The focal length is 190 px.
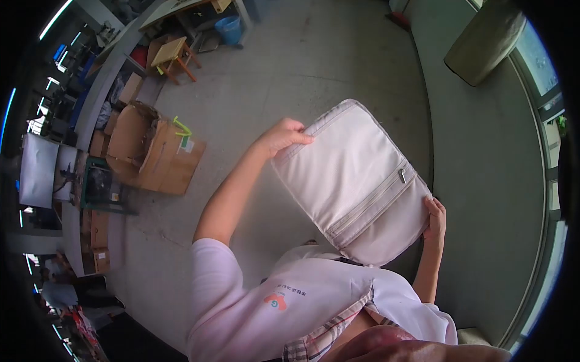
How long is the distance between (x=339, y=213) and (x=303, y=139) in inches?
7.03

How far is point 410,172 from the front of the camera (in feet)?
1.285

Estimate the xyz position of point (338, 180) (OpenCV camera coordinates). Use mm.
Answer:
(102, 0, 385)

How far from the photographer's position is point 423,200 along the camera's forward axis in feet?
1.188

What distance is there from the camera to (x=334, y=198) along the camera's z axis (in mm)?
394

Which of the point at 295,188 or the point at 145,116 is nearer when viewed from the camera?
the point at 295,188

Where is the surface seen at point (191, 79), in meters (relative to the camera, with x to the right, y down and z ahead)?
(-1.065, -1.098, 1.614)

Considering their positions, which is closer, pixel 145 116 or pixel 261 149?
pixel 261 149

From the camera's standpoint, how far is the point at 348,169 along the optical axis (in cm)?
38.6

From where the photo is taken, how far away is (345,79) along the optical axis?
138.7 centimetres

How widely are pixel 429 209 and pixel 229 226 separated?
43.8 centimetres

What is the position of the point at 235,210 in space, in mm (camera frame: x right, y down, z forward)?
(-96, 53, 321)

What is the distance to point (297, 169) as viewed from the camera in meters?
0.374

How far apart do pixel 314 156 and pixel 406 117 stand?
54.96 inches

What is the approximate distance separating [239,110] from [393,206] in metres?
1.485

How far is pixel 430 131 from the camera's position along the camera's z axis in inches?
47.52

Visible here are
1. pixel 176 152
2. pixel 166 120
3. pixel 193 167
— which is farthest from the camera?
pixel 193 167

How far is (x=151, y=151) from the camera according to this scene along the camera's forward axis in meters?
0.900

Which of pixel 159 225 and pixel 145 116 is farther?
pixel 159 225

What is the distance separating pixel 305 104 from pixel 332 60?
52.2cm

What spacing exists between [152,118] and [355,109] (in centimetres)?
159.1

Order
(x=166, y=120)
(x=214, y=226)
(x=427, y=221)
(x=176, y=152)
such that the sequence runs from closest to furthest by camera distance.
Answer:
(x=214, y=226)
(x=427, y=221)
(x=166, y=120)
(x=176, y=152)

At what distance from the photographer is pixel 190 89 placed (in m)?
1.663
